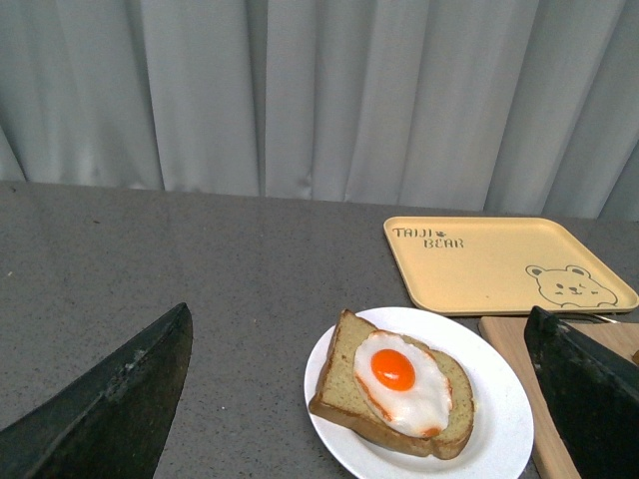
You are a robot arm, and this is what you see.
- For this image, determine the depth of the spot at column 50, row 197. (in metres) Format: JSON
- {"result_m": 0.703}
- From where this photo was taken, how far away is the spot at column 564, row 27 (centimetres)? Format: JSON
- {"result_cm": 56.8}
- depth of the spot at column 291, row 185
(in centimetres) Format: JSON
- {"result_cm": 71.5}
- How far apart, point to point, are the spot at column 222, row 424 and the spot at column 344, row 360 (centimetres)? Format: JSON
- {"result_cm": 12.3}
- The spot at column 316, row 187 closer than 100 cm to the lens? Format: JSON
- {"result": true}
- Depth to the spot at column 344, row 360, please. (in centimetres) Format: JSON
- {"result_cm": 36.6}
